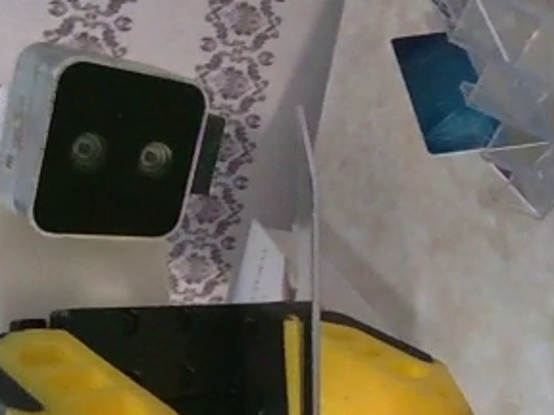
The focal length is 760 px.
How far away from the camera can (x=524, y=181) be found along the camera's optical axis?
13.35 inches

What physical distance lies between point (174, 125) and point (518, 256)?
0.232 metres

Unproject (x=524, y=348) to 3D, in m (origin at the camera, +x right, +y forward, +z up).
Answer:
(0.118, 0.353, -0.067)

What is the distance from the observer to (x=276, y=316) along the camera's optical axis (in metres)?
0.200

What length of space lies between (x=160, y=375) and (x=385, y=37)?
0.422 m

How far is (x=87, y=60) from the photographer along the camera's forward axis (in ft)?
0.588

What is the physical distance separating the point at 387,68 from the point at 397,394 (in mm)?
419

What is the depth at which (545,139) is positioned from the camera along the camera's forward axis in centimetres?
31.8

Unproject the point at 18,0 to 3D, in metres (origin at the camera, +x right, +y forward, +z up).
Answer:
(-0.214, 0.641, 0.171)

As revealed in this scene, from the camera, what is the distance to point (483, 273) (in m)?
0.394

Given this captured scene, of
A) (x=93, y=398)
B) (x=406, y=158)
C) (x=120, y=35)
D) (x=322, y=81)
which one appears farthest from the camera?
(x=322, y=81)

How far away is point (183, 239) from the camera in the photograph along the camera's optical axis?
0.713m

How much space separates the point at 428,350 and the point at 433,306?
26 millimetres

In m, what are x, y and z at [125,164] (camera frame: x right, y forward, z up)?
(-0.037, 0.191, 0.011)

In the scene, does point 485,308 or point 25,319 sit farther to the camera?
point 485,308

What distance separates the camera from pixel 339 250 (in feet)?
1.904

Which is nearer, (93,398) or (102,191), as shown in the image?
(93,398)

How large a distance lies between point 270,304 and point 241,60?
52.3cm

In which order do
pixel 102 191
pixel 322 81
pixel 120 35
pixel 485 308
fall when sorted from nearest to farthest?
pixel 102 191 < pixel 485 308 < pixel 120 35 < pixel 322 81

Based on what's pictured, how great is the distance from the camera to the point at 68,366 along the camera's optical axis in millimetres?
140

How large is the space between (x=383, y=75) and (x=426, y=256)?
0.162 m

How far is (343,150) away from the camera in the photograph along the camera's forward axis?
0.609 metres

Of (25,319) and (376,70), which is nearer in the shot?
(25,319)
